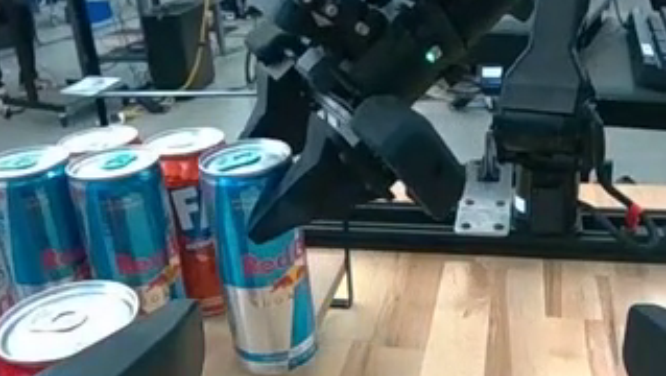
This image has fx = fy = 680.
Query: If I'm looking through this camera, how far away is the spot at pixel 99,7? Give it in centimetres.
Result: 489.6 centimetres.
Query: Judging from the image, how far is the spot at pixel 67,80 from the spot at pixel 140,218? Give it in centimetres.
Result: 451.8 centimetres.
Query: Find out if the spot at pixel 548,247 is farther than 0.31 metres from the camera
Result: Yes.
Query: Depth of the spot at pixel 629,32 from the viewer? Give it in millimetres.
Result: 1092 millimetres.
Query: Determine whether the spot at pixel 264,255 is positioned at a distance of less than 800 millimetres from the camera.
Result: Yes.
